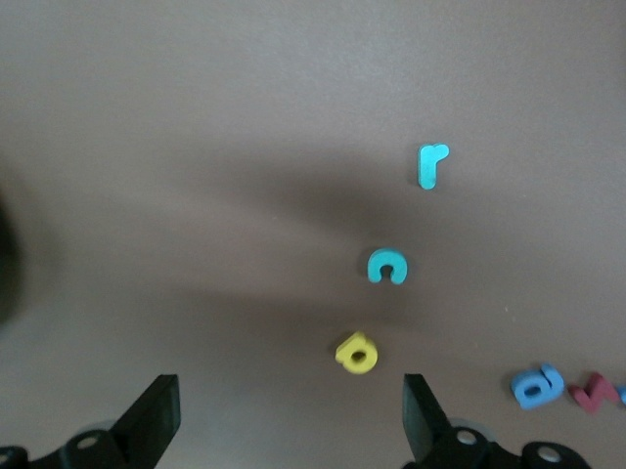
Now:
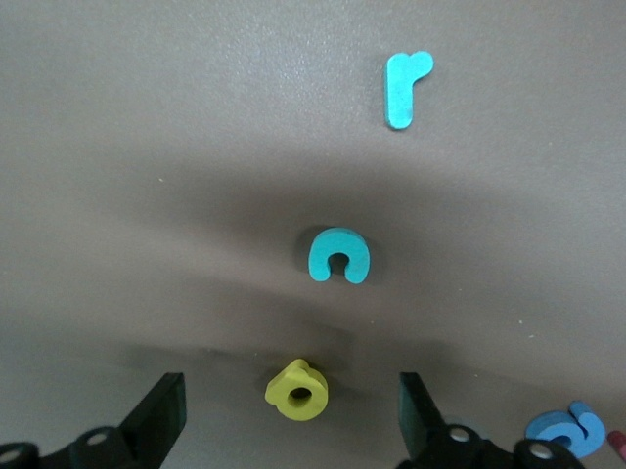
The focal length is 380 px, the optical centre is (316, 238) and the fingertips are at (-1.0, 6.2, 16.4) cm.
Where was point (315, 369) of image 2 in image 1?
[370, 338]
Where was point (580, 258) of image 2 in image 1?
[547, 268]
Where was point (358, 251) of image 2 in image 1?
[399, 264]
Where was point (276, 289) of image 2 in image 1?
[345, 286]
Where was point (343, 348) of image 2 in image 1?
[389, 325]
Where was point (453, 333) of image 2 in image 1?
[460, 318]
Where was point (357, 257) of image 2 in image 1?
[399, 267]
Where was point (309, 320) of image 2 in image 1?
[367, 307]
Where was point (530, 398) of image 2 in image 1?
[513, 361]
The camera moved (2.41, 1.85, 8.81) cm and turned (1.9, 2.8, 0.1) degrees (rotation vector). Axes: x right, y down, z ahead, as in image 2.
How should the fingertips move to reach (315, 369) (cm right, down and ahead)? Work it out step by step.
Same point in image 1: (370, 338)
Lens distortion: small
Corrected for the turn = (370, 338) rotated by (-1.9, -2.8, -0.1) degrees = (352, 351)
Parallax in x = 352 - 315 = 37 px
Pixels from centre = 352 - 316 = 36 px
Depth = (focal length × move right - pixels from centre × move ahead) / parallax = (380 × 2.41 - 36 × 8.81) / 37 = (915.8 - 317.16) / 37 = 598.64 / 37 = 16.2 cm
Right of the camera = (x - centre x) × depth / focal length = (315 - 316) × 16.2 / 380 = 0.0 cm
Down from the camera = (y - centre y) × depth / focal length = (369 - 238) × 16.2 / 380 = 5.6 cm
Offset = (right, down, depth) - fingertips = (0.0, 5.6, 16.2) - (-1.0, 6.2, 16.4) = (1.0, -0.6, -0.2) cm
Between the fingers? yes
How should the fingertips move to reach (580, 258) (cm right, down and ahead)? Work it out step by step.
Same point in image 1: (547, 268)
Lens distortion: small
Corrected for the turn = (547, 268) rotated by (-1.9, -2.8, -0.1) degrees = (523, 279)
Parallax in x = 523 - 580 = -57 px
Pixels from centre = 523 - 316 = 207 px
Depth = (focal length × move right - pixels from centre × move ahead) / parallax = (380 × 2.41 - 207 × 8.81) / (-57) = (915.8 - 1823.67) / (-57) = -907.87 / (-57) = 15.9 cm
Right of the camera ≈ 11.2 cm
Down from the camera ≈ 0.8 cm
Offset = (right, down, depth) - fingertips = (11.2, 0.8, 15.9) - (-1.0, 6.2, 16.4) = (12.2, -5.4, -0.5) cm
Between the fingers? no
